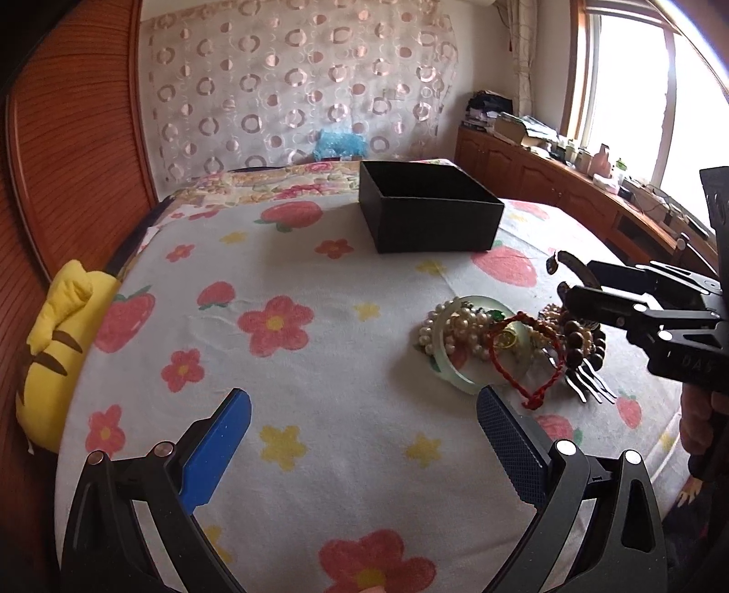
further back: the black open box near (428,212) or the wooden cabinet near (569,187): the wooden cabinet
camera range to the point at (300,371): 16.8 cm
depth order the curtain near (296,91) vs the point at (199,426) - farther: the curtain near (296,91)
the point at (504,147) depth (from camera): 148.8 cm
